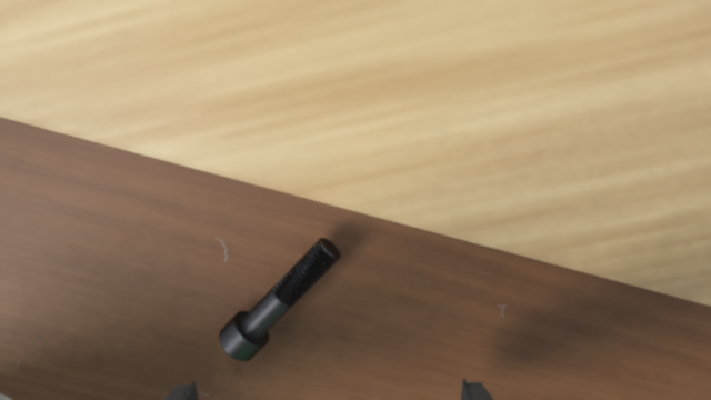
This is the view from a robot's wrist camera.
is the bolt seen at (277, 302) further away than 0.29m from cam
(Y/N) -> N
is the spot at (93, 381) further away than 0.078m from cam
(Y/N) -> Y
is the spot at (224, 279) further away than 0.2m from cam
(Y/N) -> N
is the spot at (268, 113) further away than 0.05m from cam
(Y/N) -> Y
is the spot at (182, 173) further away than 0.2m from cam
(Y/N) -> N
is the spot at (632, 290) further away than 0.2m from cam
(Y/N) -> N
